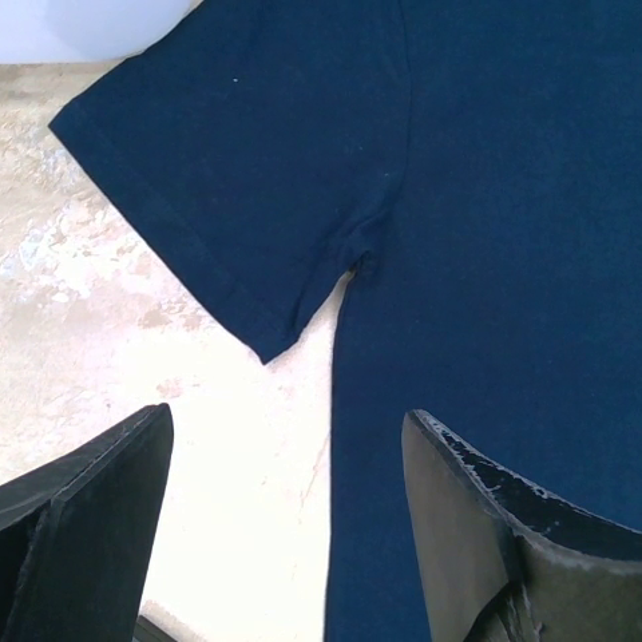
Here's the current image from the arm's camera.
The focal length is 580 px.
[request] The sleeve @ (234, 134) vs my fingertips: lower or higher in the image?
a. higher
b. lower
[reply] a
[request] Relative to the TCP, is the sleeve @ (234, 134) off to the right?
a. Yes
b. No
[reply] b
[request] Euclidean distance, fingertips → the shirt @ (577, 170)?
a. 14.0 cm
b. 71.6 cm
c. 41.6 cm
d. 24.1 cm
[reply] d
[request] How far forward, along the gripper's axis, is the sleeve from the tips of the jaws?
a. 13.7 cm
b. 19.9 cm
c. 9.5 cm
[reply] b
